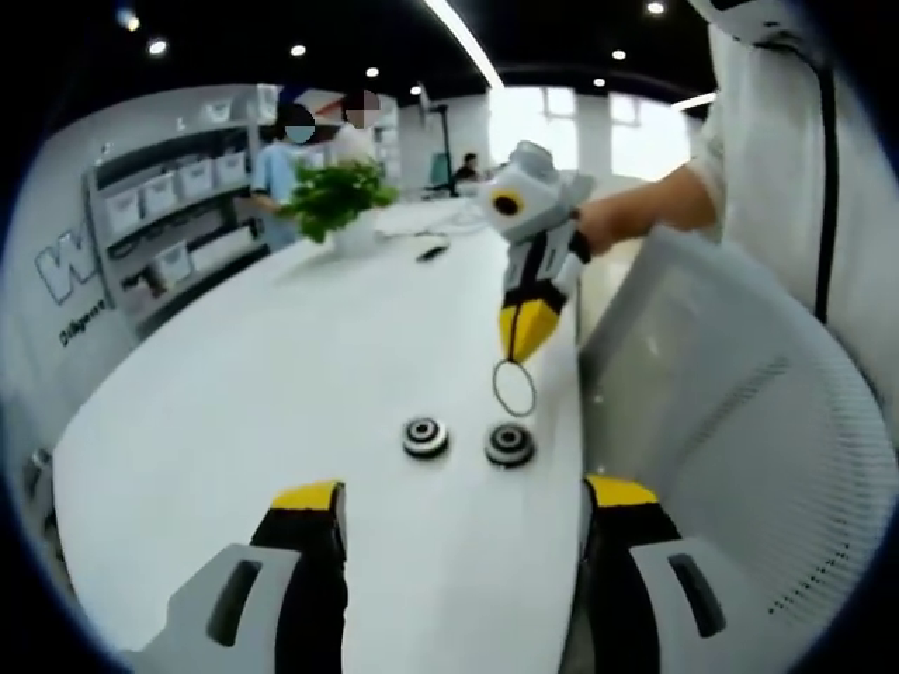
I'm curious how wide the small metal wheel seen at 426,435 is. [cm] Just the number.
4.1
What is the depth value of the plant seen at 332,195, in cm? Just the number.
69.3
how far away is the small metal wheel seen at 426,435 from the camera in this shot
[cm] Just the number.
25.0
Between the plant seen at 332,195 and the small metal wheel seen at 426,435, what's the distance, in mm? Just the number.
729
